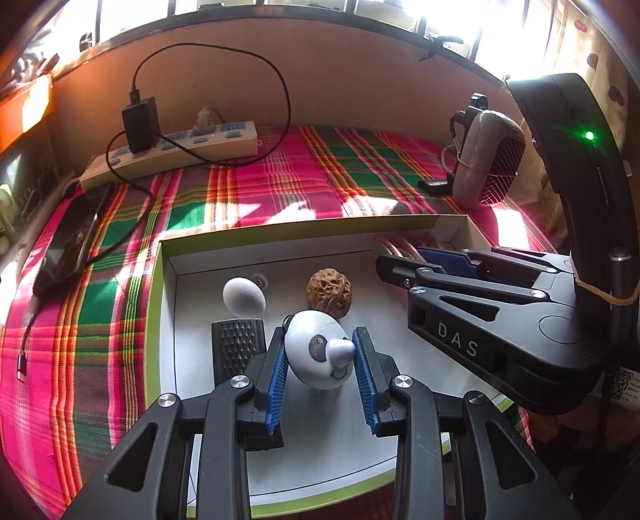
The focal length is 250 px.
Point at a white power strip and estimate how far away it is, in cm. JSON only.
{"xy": [168, 150], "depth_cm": 22.6}
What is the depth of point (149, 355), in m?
0.089
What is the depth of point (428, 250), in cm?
16.1
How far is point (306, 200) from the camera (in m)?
0.222
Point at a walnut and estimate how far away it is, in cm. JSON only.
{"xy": [329, 293], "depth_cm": 13.4}
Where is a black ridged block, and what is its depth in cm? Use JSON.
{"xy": [238, 346], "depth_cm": 10.9}
